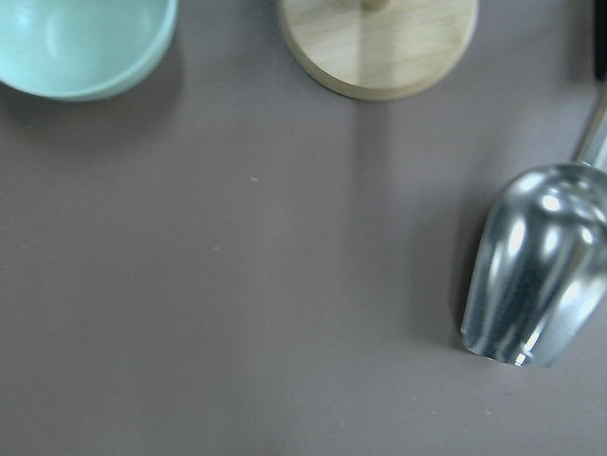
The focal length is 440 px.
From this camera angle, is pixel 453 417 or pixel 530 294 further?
pixel 453 417

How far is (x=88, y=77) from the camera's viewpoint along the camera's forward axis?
0.32m

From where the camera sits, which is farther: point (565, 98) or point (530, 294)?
point (565, 98)

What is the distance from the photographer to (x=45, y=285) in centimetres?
31.4

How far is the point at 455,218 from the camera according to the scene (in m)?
0.33

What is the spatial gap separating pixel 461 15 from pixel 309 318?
0.25 m

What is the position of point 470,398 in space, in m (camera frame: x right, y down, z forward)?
(0.122, 0.127, 0.323)

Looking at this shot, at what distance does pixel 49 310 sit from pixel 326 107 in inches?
9.79

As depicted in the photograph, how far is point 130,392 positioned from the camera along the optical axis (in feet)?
1.03

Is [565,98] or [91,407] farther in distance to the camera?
[565,98]

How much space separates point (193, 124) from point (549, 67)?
0.28m

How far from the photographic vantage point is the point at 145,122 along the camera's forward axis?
32.2 cm

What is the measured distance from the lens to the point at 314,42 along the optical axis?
1.043 ft

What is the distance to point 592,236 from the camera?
285 mm

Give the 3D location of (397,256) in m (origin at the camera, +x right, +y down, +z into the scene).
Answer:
(0.069, 0.022, 0.326)

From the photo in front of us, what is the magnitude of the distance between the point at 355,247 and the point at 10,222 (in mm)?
250

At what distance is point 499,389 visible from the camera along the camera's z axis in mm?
324

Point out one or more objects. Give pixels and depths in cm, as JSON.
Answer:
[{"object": "metal scoop", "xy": [536, 265], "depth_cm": 28.7}]
